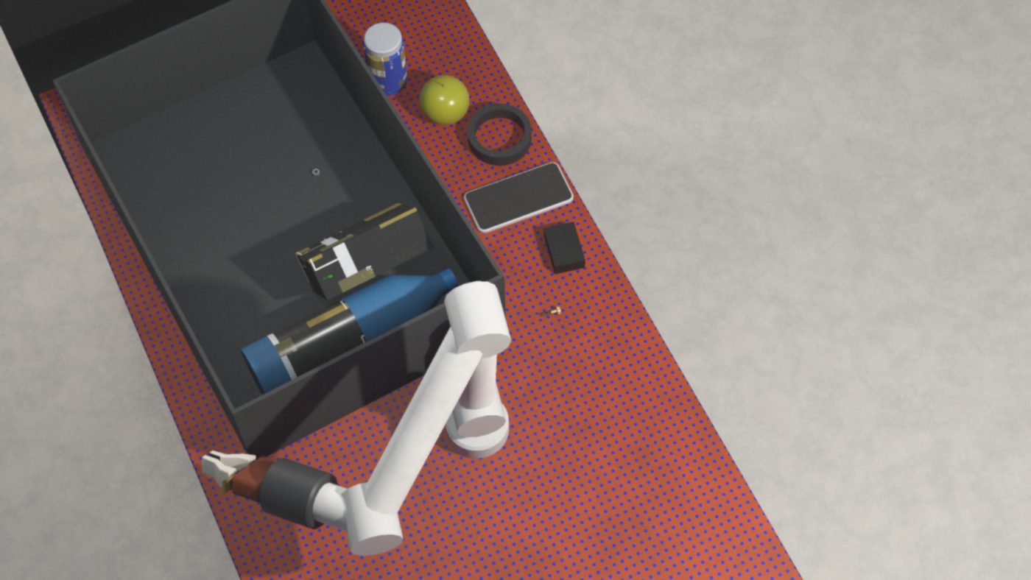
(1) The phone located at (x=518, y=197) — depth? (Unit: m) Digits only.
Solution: 2.45
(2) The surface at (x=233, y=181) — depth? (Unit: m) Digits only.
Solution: 2.47
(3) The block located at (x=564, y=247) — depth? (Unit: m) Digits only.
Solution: 2.39
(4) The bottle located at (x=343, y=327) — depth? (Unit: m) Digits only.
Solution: 2.26
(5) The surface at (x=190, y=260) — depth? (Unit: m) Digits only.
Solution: 2.41
